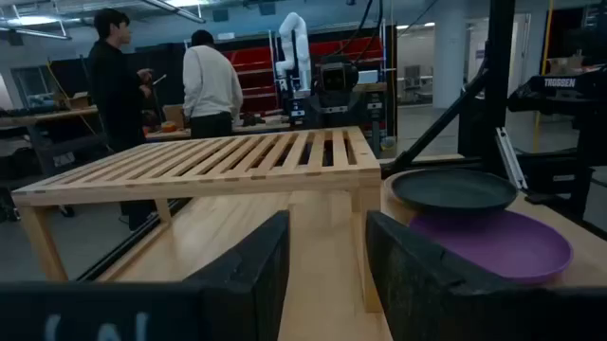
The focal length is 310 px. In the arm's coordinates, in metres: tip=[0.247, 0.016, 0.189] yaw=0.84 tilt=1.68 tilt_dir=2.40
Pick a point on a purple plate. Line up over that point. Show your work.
Purple plate: at (508, 242)
Going straight down, the gripper lands: below the image
Offset right in the image ≈ 0.263 m
Offset up in the image ≈ 0.296 m
Image right, in the arm's axes = (cos(yaw), sin(yaw)) = (cos(0.84), sin(0.84)) = (0.667, 0.745)
Image up, in the arm's axes = (-sin(yaw), cos(yaw)) = (-0.745, 0.667)
Move = offset right × image right + offset up × image up = 0.263 × (0.667, 0.745) + 0.296 × (-0.745, 0.667) = (-0.045, 0.393) m
Target = tip + move = (0.247, 0.016) + (-0.045, 0.393) = (0.202, 0.409) m
Length of the move = √((-0.045)² + 0.393²) = 0.396 m
Lined up to begin with (within 0.02 m)? 0.396 ≥ 0.02, so no
